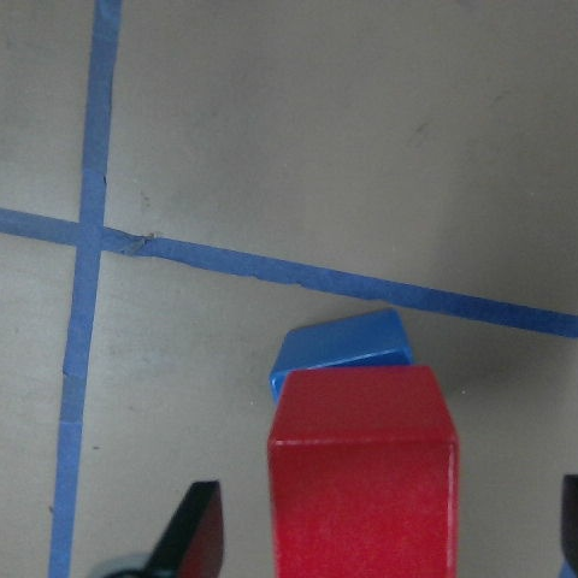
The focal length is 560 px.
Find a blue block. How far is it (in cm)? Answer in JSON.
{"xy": [372, 340], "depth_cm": 20.2}
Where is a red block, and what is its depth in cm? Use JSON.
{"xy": [364, 446], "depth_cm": 14.3}
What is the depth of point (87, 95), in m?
0.216
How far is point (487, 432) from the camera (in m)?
0.247
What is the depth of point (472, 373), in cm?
24.0
